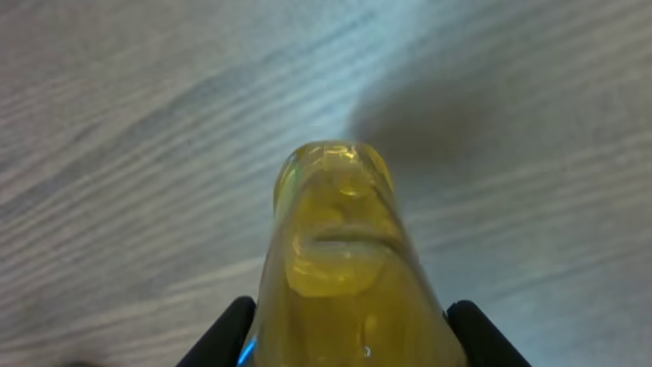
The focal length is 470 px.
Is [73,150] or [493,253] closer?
[493,253]

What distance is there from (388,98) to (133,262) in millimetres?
204

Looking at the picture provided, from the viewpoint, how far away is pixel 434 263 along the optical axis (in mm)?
298

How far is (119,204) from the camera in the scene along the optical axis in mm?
324

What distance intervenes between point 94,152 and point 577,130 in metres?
0.30

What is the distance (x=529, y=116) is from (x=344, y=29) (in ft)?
0.40

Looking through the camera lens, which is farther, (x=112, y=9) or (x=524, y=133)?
(x=112, y=9)

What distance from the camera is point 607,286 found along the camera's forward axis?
0.926ft

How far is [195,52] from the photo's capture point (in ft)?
0.95

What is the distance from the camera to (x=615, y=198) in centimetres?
26.8

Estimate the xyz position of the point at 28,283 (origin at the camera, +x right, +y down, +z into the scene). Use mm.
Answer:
(-207, 69, 351)

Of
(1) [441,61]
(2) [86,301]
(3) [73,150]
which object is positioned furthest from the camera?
(2) [86,301]

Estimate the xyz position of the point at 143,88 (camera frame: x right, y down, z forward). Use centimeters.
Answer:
(-11.3, -6.0, 30.2)

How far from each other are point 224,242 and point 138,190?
66 millimetres

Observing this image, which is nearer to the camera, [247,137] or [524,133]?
[524,133]

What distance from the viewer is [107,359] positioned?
356 millimetres

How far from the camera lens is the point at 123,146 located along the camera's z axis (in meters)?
0.31

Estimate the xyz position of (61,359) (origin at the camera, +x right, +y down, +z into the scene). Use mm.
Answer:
(-188, 125, 362)

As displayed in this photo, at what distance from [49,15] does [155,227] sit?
0.15 meters

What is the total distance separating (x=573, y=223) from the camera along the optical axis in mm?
276

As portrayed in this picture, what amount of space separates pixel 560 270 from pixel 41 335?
36.1 centimetres

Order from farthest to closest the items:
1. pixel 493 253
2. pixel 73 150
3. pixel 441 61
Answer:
pixel 73 150 > pixel 493 253 > pixel 441 61

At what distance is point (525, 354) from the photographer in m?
0.30
